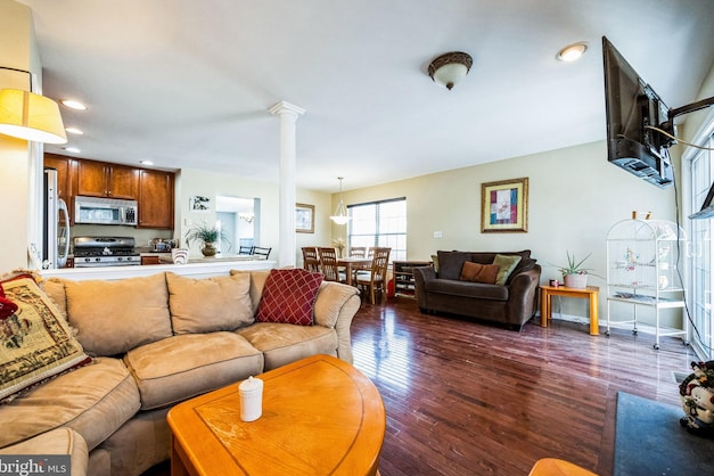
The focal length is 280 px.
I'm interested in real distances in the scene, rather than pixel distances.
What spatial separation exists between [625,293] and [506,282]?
4.12 feet

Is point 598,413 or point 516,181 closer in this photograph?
point 598,413

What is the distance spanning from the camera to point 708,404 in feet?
4.10

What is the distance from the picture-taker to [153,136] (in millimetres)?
3499

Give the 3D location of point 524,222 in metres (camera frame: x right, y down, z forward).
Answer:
(2.52, -0.23, 4.22)

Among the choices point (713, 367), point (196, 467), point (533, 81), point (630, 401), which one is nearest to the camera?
point (196, 467)

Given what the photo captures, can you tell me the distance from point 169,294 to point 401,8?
2.31m

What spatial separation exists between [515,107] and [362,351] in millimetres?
2813

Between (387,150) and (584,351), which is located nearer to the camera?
(584,351)

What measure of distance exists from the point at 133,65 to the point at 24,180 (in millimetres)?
1108

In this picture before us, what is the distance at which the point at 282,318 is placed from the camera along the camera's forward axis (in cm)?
214

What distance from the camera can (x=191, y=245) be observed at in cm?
504

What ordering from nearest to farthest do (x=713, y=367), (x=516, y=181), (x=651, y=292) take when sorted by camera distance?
(x=713, y=367) → (x=651, y=292) → (x=516, y=181)

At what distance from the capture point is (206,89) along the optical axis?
2428mm

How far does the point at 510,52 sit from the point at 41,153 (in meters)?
3.46

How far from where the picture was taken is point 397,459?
1.38 m

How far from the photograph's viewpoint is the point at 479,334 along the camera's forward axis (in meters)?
3.28

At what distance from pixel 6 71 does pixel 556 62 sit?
11.3 feet

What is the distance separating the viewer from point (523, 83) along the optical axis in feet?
7.56

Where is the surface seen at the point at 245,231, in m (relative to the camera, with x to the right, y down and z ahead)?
(-4.23, -0.23, 10.58)

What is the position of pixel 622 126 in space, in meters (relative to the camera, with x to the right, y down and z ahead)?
(1.25, -0.53, 1.33)

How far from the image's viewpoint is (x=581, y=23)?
1.66 meters

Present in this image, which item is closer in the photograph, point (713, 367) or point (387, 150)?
point (713, 367)
